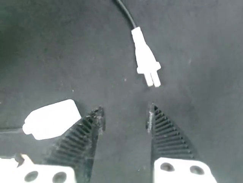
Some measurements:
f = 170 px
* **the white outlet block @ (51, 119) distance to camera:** 18.8 cm
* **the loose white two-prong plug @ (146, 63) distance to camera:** 16.4 cm
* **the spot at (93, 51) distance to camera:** 16.3 cm
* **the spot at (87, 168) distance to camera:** 8.8 cm
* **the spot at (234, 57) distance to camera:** 17.6 cm
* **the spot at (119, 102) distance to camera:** 18.8 cm
